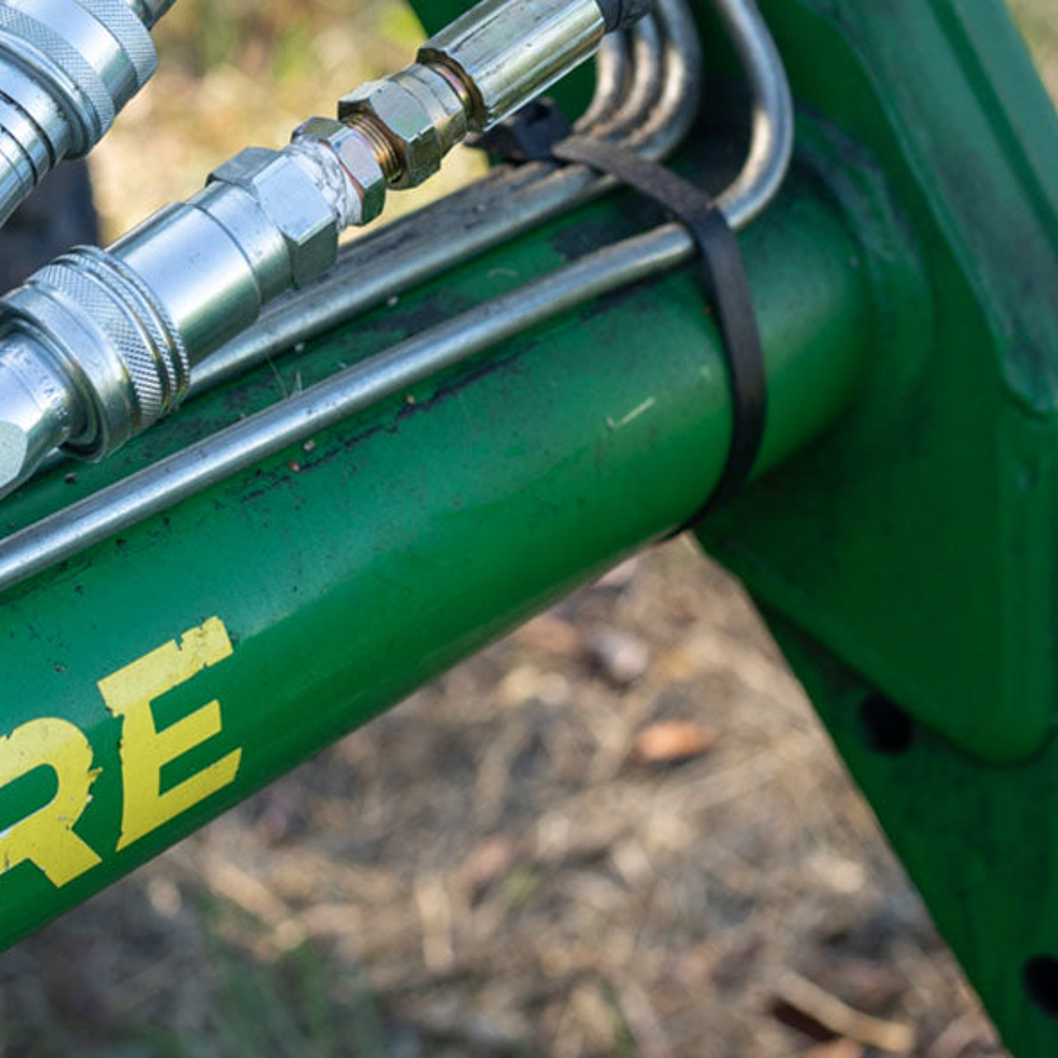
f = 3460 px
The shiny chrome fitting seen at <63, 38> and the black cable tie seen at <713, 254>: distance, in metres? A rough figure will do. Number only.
0.20

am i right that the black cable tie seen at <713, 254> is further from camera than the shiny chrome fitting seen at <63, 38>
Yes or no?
Yes.

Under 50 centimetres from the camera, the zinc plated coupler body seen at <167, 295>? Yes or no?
No.

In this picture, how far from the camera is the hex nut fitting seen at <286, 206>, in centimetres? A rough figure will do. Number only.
72

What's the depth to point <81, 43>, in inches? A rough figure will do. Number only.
29

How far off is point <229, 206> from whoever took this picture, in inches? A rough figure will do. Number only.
28

